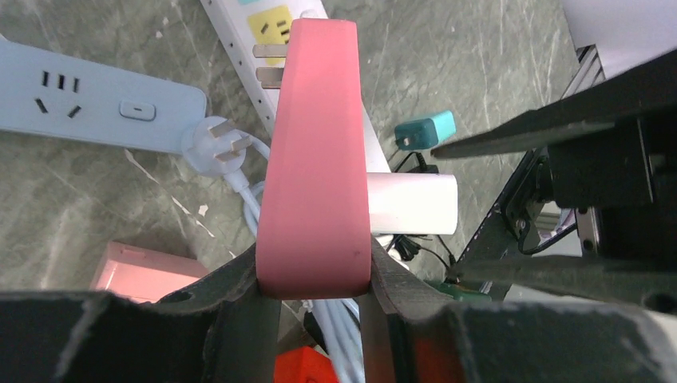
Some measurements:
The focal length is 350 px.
Prompt: Is the spot at x=383, y=75 at less than 780 mm from the camera?
Response: Yes

Prompt: Is the spot at x=279, y=234 at less than 40 mm from the camera?
Response: No

Prompt: Is the spot at x=495, y=258 at less than 200 mm from the camera?
Response: No

Prompt: Is the spot at x=378, y=167 at less than 700 mm from the camera?
Response: Yes

